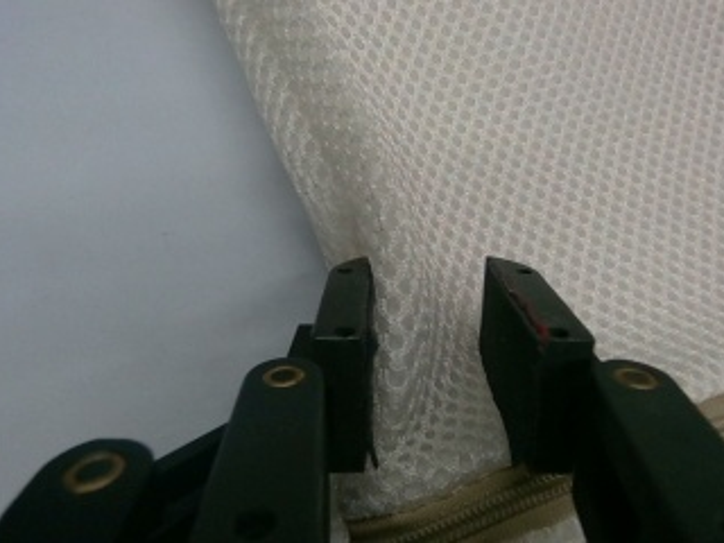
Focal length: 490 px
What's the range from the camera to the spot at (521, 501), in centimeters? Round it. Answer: Approximately 8 centimeters.
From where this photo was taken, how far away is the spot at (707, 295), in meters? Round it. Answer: Its depth is about 0.12 meters.
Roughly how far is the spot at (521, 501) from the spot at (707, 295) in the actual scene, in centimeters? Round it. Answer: 8 centimeters or so.
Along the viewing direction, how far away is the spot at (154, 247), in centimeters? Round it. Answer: Somewhere near 11 centimeters.
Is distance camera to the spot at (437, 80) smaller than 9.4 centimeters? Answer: nope
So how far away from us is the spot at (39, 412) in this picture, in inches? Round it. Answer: Roughly 4 inches from the viewpoint.
